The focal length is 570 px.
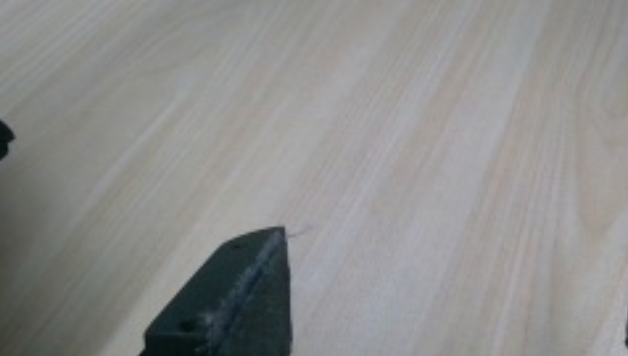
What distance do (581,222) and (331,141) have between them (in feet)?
0.286

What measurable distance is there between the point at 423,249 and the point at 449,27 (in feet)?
0.359

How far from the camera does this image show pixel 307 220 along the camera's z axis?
178mm

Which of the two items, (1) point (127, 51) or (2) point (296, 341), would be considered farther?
(1) point (127, 51)

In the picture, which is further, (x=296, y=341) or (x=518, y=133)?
(x=518, y=133)

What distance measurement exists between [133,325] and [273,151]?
72 mm

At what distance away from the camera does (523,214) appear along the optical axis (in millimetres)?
163

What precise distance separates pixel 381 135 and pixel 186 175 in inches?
2.63

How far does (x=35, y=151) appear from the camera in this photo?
224 millimetres

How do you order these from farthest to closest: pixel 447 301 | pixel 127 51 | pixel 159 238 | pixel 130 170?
pixel 127 51
pixel 130 170
pixel 159 238
pixel 447 301

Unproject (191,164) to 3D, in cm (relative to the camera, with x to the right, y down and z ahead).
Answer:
(-4.0, -0.4, 20.4)

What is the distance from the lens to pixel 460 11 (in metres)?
0.237

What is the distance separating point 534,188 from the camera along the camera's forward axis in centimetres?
16.9

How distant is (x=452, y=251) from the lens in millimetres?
160

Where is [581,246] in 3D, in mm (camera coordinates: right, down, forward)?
(76, 19, 152)

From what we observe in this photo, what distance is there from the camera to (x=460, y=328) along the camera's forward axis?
0.143m

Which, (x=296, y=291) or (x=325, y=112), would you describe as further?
(x=325, y=112)

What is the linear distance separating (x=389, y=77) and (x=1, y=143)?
145 mm

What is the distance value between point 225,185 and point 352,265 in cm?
5.5

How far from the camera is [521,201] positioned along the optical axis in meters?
0.167

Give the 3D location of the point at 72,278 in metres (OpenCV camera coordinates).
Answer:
(-0.071, 0.030, 0.181)

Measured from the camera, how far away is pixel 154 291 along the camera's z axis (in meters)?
0.172

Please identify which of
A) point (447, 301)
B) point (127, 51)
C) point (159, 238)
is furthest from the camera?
point (127, 51)
